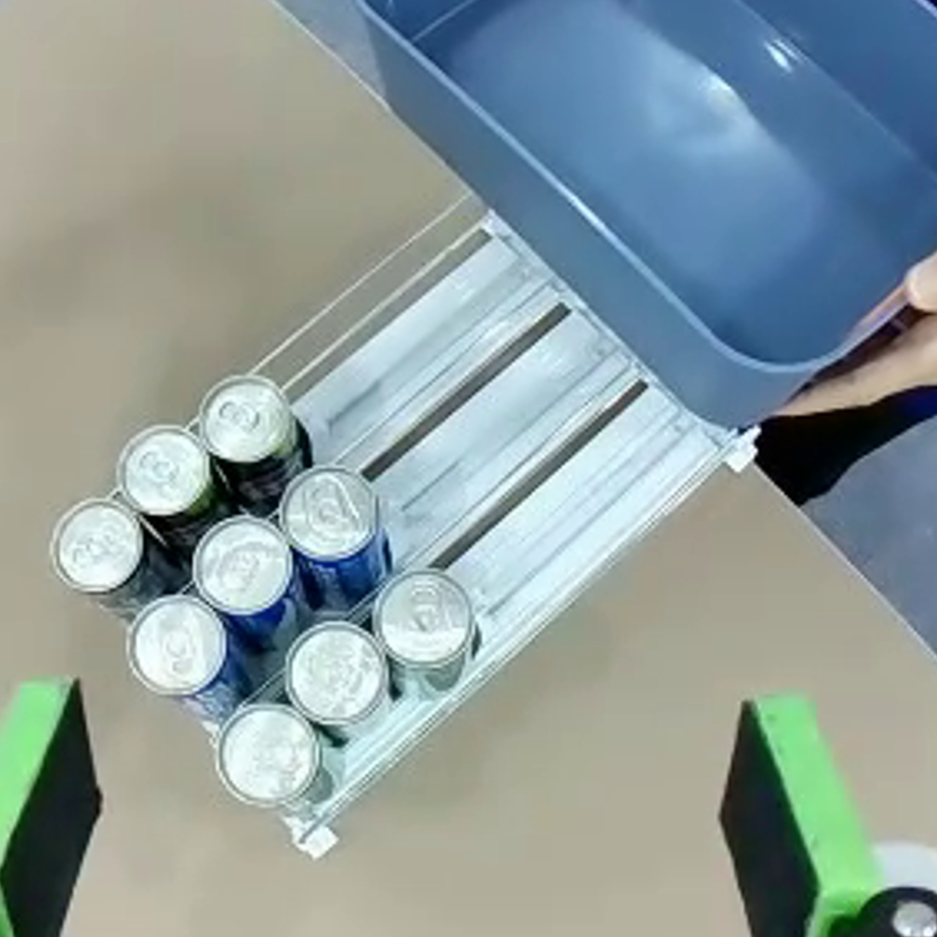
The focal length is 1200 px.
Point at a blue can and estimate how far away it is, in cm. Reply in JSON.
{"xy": [330, 506], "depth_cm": 62.0}
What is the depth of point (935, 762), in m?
0.678
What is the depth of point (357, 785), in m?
0.693
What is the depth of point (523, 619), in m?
0.725
